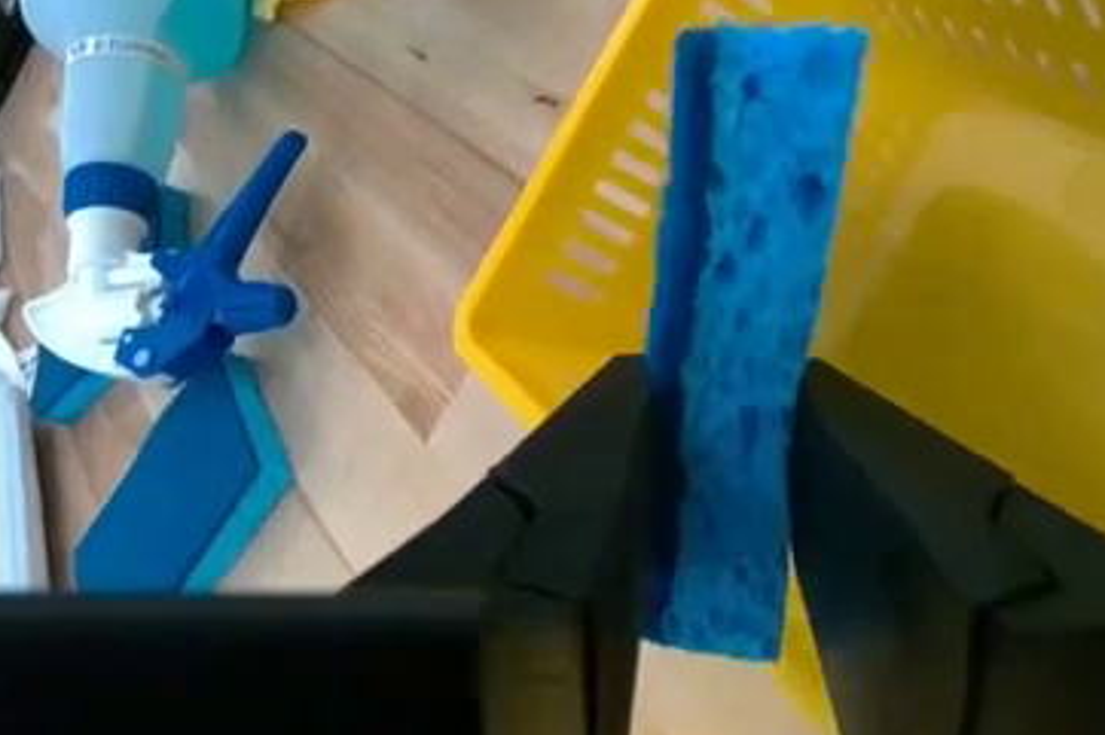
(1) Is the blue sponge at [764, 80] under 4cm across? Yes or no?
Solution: yes
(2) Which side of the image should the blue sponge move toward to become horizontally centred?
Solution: left
